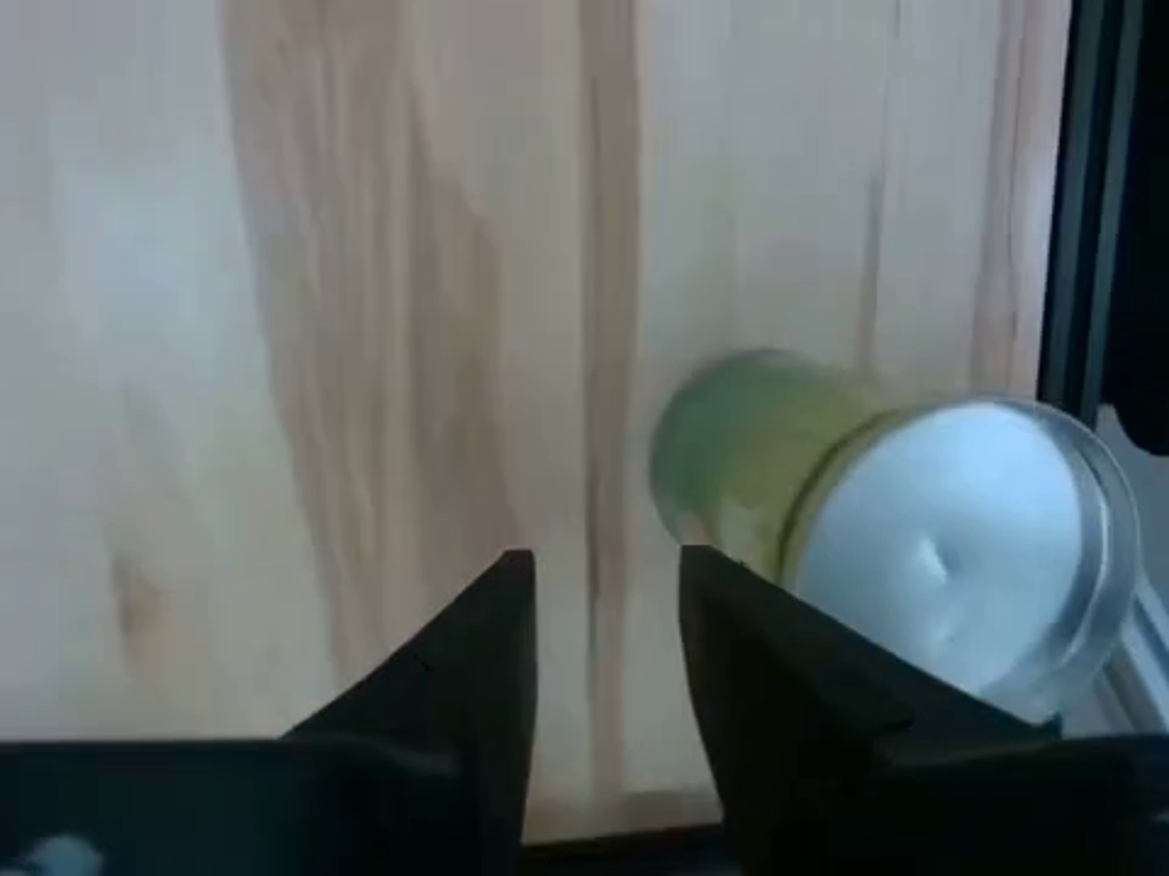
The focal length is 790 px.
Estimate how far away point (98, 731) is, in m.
0.216
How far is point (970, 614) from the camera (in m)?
0.130
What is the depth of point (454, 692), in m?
0.066
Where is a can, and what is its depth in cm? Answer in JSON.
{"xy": [933, 512], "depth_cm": 12.7}
